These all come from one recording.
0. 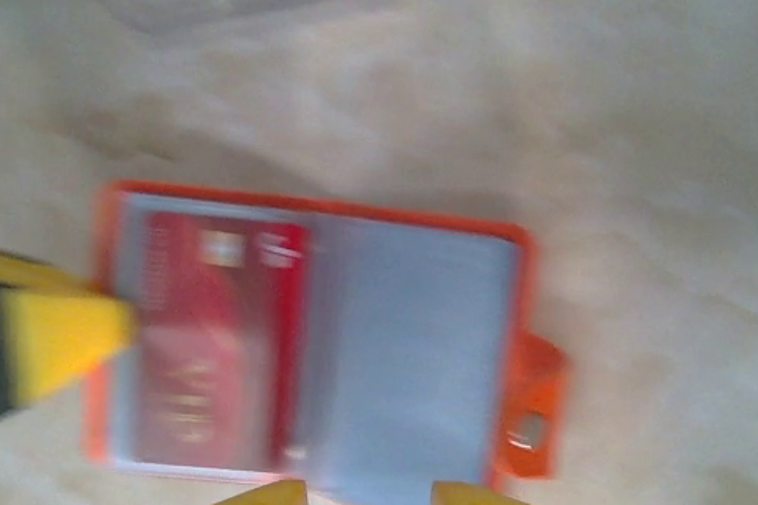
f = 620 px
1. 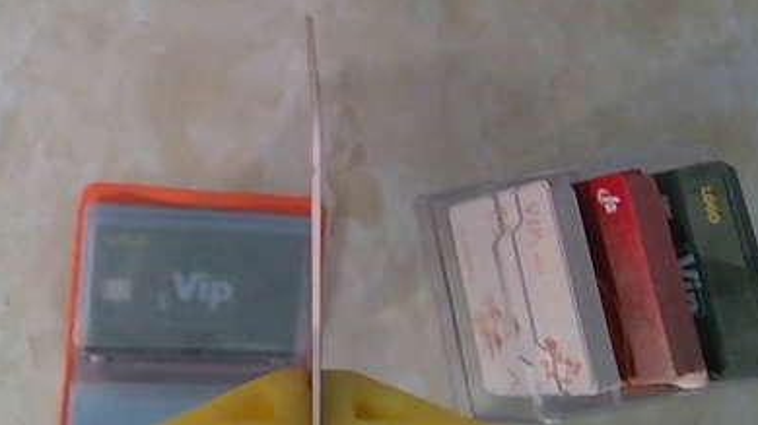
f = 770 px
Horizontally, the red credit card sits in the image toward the right.
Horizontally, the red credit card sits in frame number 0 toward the left.
